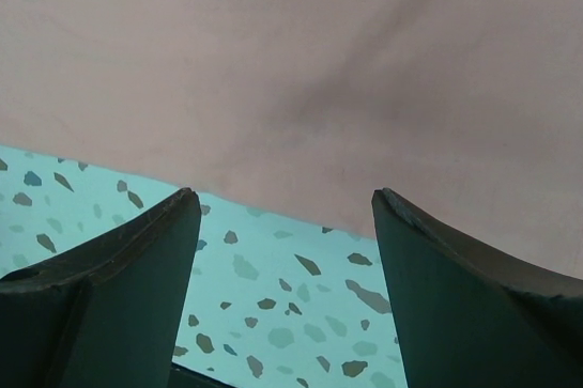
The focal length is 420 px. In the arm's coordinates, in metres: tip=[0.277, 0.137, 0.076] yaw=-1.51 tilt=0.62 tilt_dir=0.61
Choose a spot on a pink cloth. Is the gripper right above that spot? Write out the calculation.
Pink cloth: at (291, 48)
Going straight down, the gripper lands at: (333, 136)
Error right in the picture ≈ -0.021 m
Error up in the picture ≈ 0.042 m
Picture right, in the arm's axes = (cos(yaw), sin(yaw)) = (cos(-1.51), sin(-1.51)) = (0.061, -0.998)
Picture up, in the arm's axes = (-sin(yaw), cos(yaw)) = (0.998, 0.061)
Move = error right * picture right + error up * picture up = -0.021 * (0.061, -0.998) + 0.042 * (0.998, 0.061) = (0.041, 0.024) m
Target = tip + move = (0.277, 0.137) + (0.041, 0.024) = (0.318, 0.161) m
Distance to move = sqrt(0.041^2 + 0.024^2) = 0.048 m
Lined up (within 0.02 m)? 0.048 >= 0.02, so no
